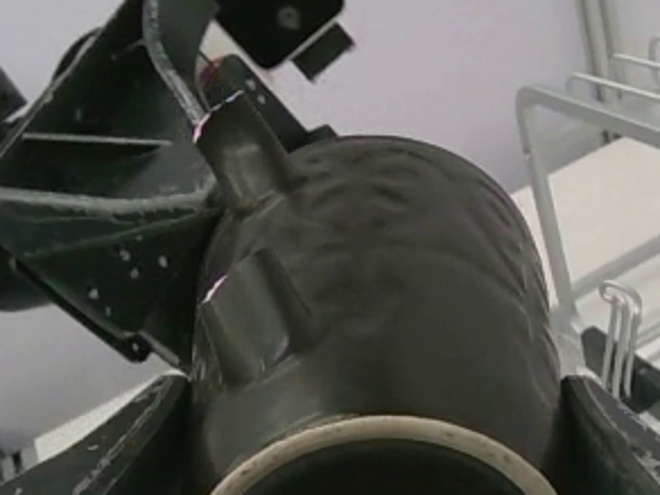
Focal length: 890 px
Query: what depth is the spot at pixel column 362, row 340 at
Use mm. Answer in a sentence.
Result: Judging by eye, the spot at pixel column 362, row 340 is 113mm from the camera.
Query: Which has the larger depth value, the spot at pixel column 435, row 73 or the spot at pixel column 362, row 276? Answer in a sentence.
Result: Between the spot at pixel column 435, row 73 and the spot at pixel column 362, row 276, the object deeper in the scene is the spot at pixel column 435, row 73.
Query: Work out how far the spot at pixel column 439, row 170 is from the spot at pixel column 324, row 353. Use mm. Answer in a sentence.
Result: A straight line from the spot at pixel column 439, row 170 to the spot at pixel column 324, row 353 would be 57mm long.
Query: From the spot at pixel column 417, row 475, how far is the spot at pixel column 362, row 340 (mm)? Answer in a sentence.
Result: A string stretched from the spot at pixel column 417, row 475 to the spot at pixel column 362, row 340 would measure 19mm.
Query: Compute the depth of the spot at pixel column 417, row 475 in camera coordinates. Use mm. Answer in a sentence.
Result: Seen from the camera, the spot at pixel column 417, row 475 lies at a depth of 104mm.
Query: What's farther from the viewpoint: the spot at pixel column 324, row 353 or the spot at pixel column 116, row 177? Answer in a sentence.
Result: Comparing the spot at pixel column 116, row 177 and the spot at pixel column 324, row 353, the more distant object is the spot at pixel column 116, row 177.
